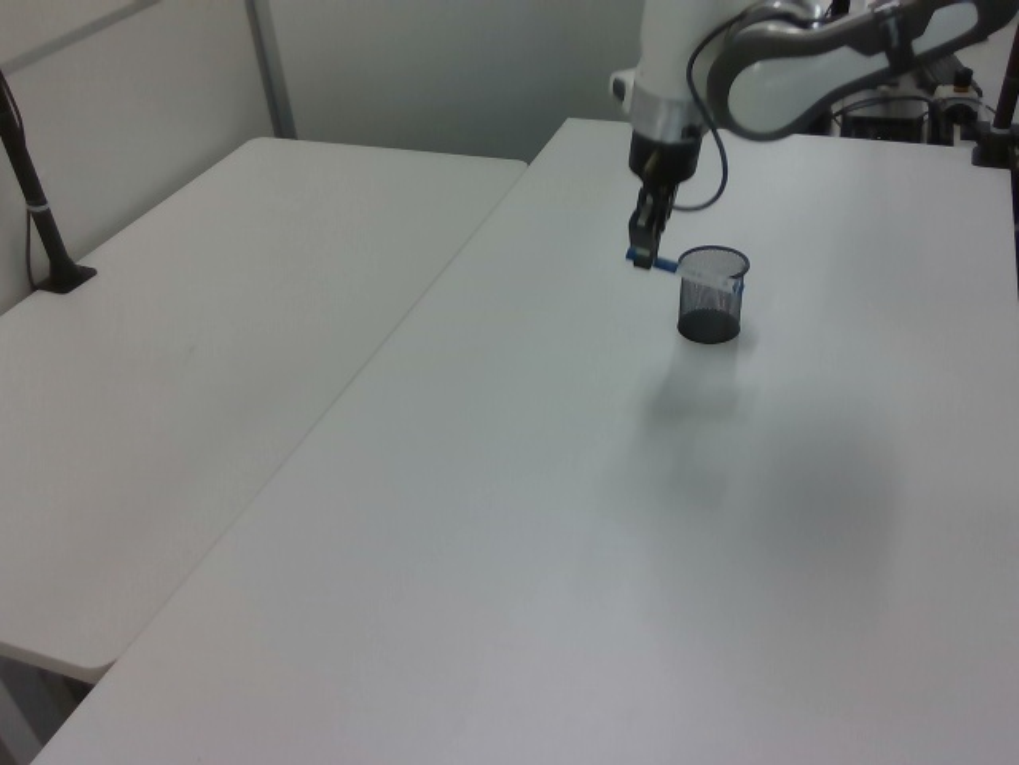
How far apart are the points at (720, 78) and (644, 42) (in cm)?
12.1
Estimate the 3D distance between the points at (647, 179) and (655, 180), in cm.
0.9
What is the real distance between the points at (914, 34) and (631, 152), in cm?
31.7
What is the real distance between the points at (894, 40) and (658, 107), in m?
0.238
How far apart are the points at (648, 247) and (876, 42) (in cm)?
34.0
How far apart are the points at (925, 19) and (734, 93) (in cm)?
16.1
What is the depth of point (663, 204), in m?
1.072
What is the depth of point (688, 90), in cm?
95.8
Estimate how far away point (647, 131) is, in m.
0.999
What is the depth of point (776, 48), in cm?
83.6
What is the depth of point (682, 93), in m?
0.960
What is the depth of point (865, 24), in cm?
81.1
